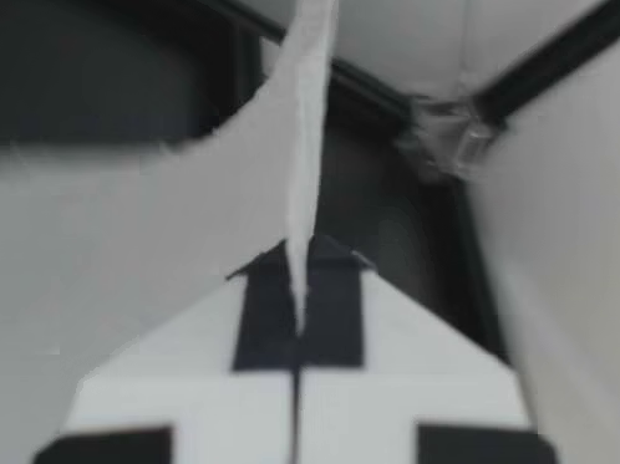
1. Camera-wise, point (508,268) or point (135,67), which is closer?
point (135,67)
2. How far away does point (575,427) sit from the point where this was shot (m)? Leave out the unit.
0.483
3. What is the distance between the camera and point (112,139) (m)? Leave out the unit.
0.363
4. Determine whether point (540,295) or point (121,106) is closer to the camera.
point (121,106)
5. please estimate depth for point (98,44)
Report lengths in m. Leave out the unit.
0.393
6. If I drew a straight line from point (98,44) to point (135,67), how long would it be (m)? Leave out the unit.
0.020
